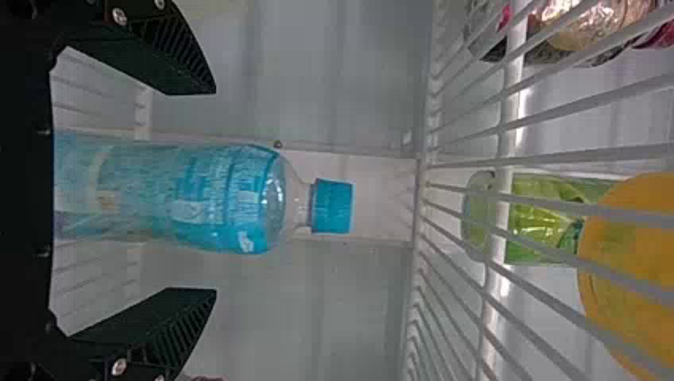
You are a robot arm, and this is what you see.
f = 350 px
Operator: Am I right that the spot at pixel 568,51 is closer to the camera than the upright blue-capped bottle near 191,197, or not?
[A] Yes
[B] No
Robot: B
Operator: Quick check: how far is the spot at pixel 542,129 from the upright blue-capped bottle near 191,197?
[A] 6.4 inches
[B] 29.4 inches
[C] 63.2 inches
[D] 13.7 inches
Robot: D
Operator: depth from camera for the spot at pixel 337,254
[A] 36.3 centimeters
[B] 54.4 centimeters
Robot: A
